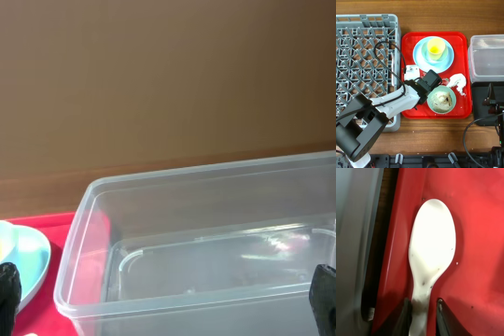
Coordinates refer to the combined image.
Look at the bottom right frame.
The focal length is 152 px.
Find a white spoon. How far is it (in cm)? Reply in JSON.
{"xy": [431, 248], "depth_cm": 10.0}
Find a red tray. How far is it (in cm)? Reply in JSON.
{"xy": [484, 238], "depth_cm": 10.2}
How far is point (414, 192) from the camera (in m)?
0.11
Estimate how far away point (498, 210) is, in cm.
10.2
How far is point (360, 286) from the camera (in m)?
0.09
